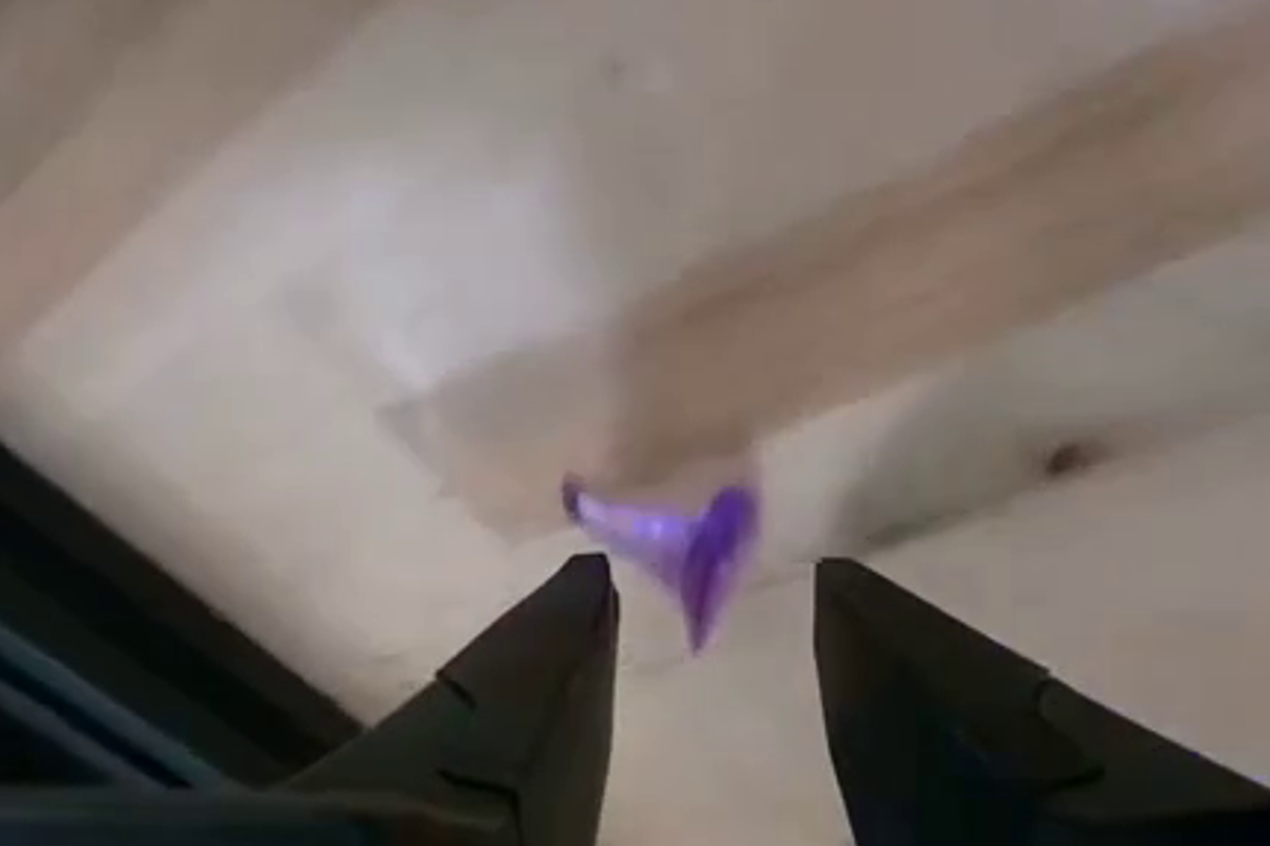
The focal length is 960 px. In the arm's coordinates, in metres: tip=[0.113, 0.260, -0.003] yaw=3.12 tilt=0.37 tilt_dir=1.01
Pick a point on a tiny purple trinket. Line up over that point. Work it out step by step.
Tiny purple trinket: pixel (679, 540)
Spot straight below the gripper: (734, 568)
Offset right in the image ~ -0.007 m
Offset up in the image ~ 0.004 m
Image right, in the arm's axes = (cos(yaw), sin(yaw)) = (cos(3.12), sin(3.12)) = (-1.000, 0.022)
Image up, in the arm's axes = (-sin(yaw), cos(yaw)) = (-0.022, -1.000)
Move = offset right * image right + offset up * image up = -0.007 * (-1.000, 0.022) + 0.004 * (-0.022, -1.000) = (0.007, -0.004) m
Target = tip + move = (0.113, 0.260) + (0.007, -0.004) = (0.120, 0.256) m
Distance to move = sqrt(0.007**2 + (-0.004)**2) = 0.008 m
Lined up already (within 0.02 m)? 0.008 < 0.02, so yes
